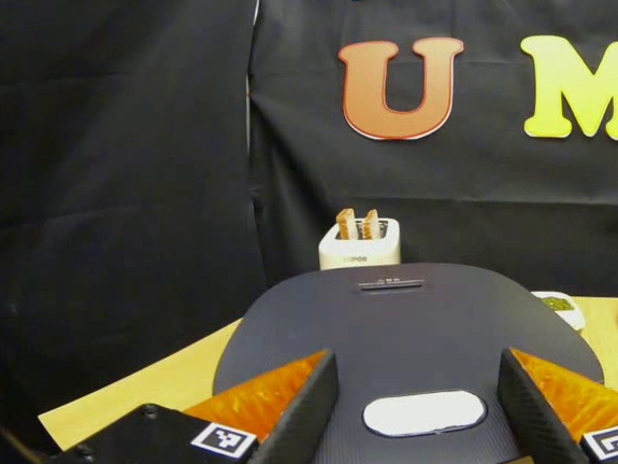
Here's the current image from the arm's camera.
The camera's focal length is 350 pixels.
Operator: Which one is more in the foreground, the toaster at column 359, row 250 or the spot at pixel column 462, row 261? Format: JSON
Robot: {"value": "toaster at column 359, row 250"}
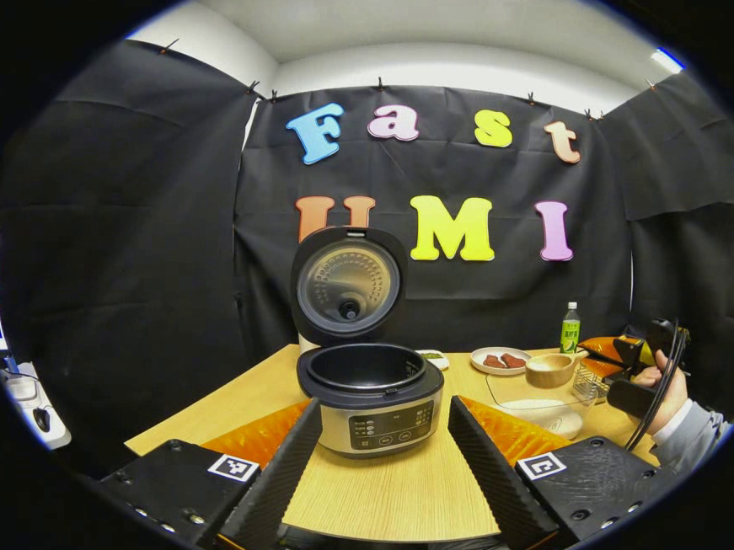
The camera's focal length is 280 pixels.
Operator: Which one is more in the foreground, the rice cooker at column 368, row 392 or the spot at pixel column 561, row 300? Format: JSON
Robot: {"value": "rice cooker at column 368, row 392"}
